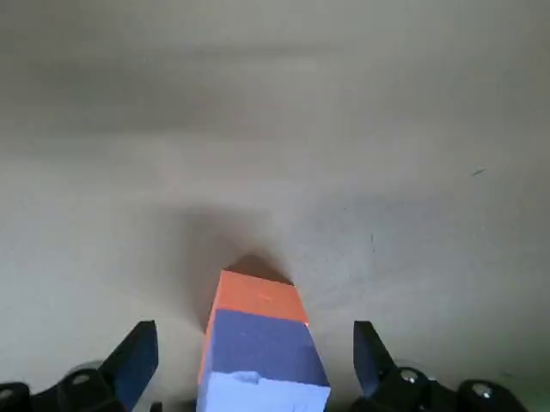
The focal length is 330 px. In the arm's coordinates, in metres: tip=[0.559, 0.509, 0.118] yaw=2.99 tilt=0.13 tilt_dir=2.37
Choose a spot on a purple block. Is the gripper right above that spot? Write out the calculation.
Purple block: pixel (262, 360)
Spot straight below the gripper: (250, 249)
Offset right in the picture ≈ 0.002 m
Offset up in the picture ≈ -0.020 m
Picture right, in the arm's axes = (cos(yaw), sin(yaw)) = (cos(2.99), sin(2.99)) = (-0.989, 0.151)
Picture up, in the arm's axes = (-sin(yaw), cos(yaw)) = (-0.151, -0.989)
Move = offset right × picture right + offset up × picture up = 0.002 × (-0.989, 0.151) + (-0.020) × (-0.151, -0.989) = (0.001, 0.020) m
Target = tip + move = (0.559, 0.509) + (0.001, 0.020) = (0.560, 0.529) m
Length of the move = √(0.001² + 0.020²) = 0.02002 m
Lined up (within 0.02 m)? 0.02002 ≥ 0.02, so no
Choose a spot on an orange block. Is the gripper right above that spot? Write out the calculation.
Orange block: pixel (258, 296)
Spot straight below the gripper: (250, 249)
Offset right in the picture ≈ 0.003 m
Offset up in the picture ≈ -0.022 m
Picture right, in the arm's axes = (cos(yaw), sin(yaw)) = (cos(2.99), sin(2.99)) = (-0.989, 0.151)
Picture up, in the arm's axes = (-sin(yaw), cos(yaw)) = (-0.151, -0.989)
Move = offset right × picture right + offset up × picture up = 0.003 × (-0.989, 0.151) + (-0.022) × (-0.151, -0.989) = (0.000, 0.022) m
Target = tip + move = (0.559, 0.509) + (0.000, 0.022) = (0.559, 0.531) m
Length of the move = √(0.000² + 0.022²) = 0.022 m
Lined up (within 0.02 m)? 0.022 ≥ 0.02, so no
